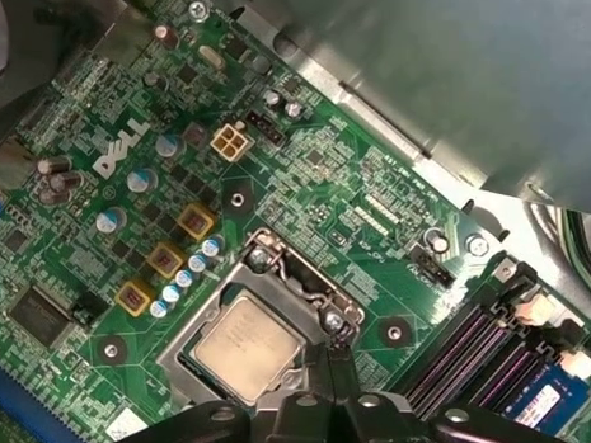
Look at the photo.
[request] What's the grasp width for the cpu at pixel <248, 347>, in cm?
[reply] Somewhere near 3.2 centimeters.
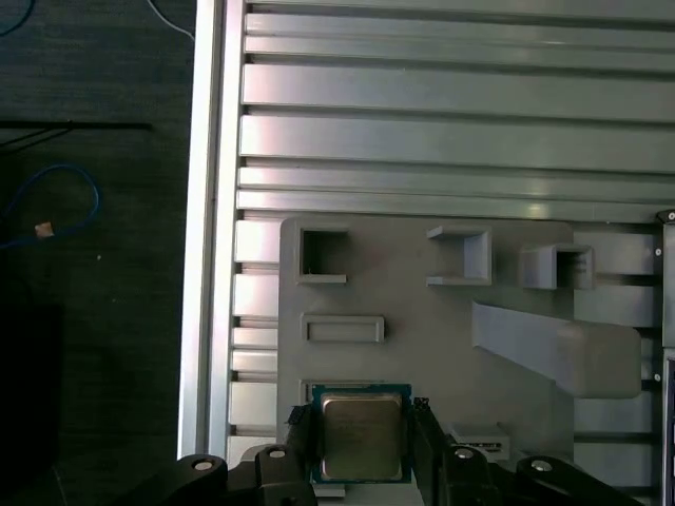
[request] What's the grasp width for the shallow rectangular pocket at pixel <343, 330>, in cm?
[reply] Somewhere near 1.9 centimeters.
